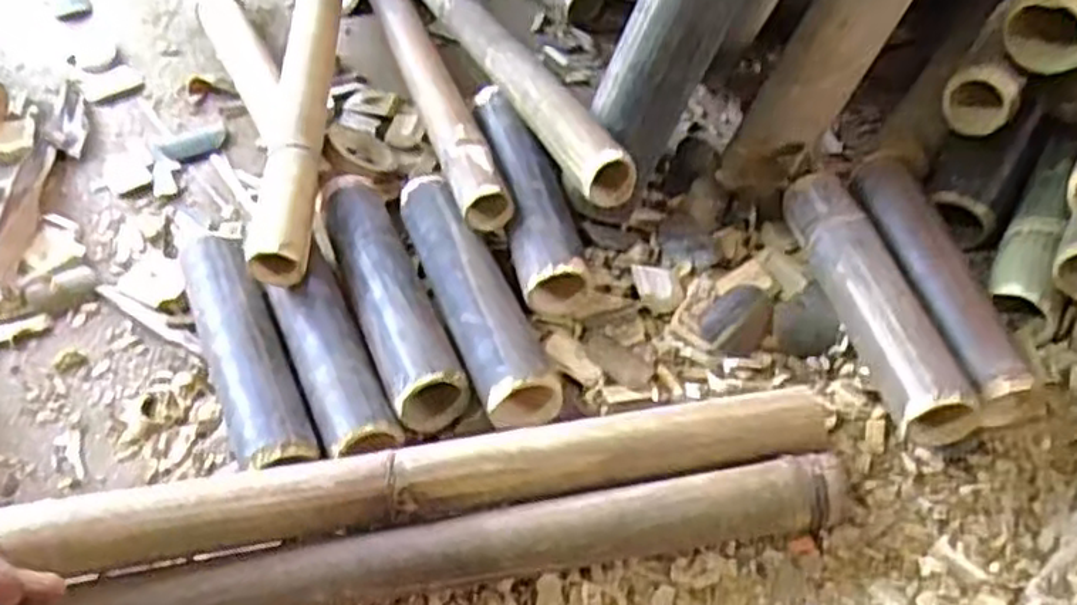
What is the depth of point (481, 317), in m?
0.713
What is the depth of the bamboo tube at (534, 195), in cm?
82.3
